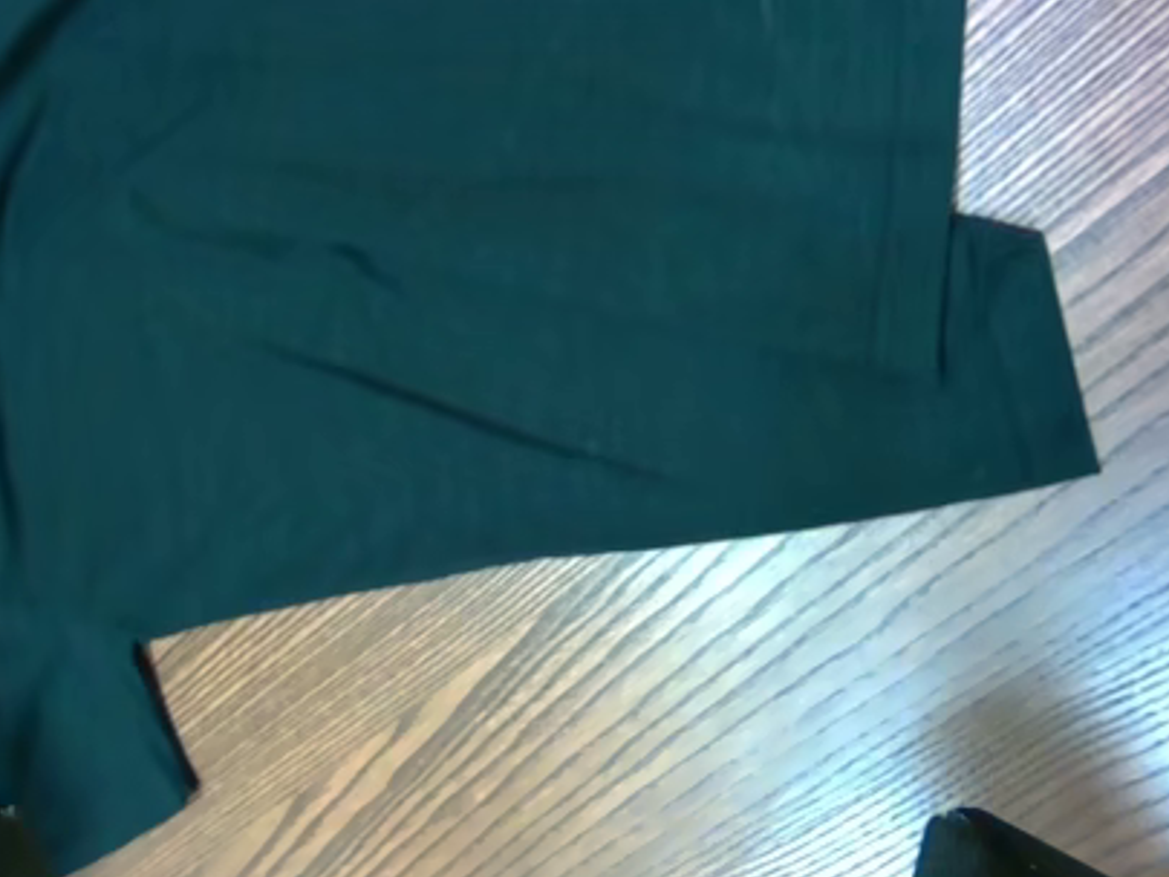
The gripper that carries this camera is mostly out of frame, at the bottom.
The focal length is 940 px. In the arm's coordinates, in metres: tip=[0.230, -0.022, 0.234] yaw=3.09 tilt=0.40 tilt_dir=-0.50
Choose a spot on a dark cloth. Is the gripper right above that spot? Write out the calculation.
Dark cloth: at (258, 301)
Spot straight below the gripper: (742, 443)
Gap right in the image ≈ -0.192 m
Gap up in the image ≈ 0.044 m
Image right, in the arm's axes = (cos(yaw), sin(yaw)) = (cos(3.09), sin(3.09)) = (-0.999, 0.052)
Image up, in the arm's axes = (-sin(yaw), cos(yaw)) = (-0.052, -0.999)
Move = gap right × image right + gap up × image up = -0.192 × (-0.999, 0.052) + 0.044 × (-0.052, -0.999) = (0.190, -0.054) m
Target = tip + move = (0.230, -0.022) + (0.190, -0.054) = (0.420, -0.076) m
Distance to move = √(0.190² + (-0.054)²) = 0.198 m
Lined up (within 0.02 m)? 0.198 ≥ 0.02, so no
